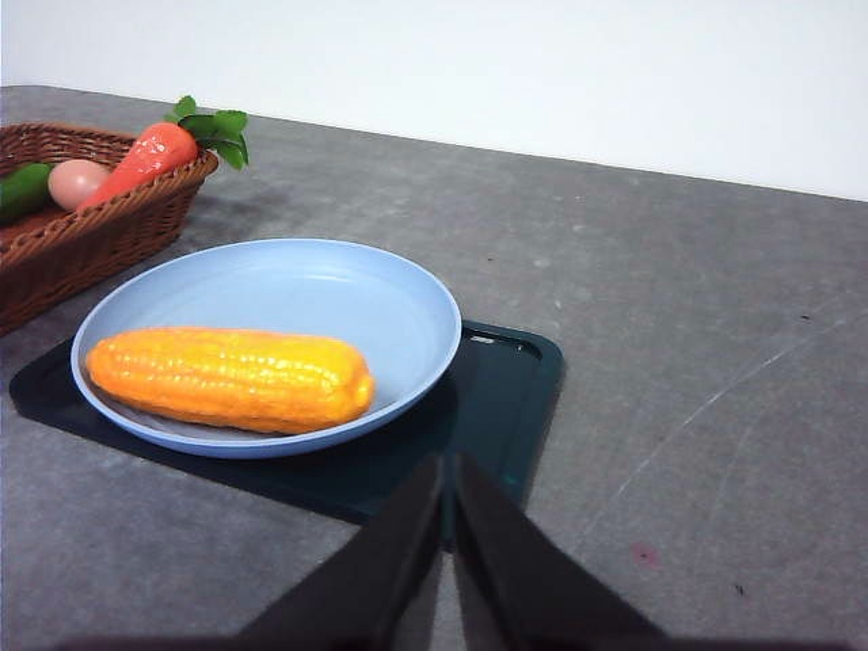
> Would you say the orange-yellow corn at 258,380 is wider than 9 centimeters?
no
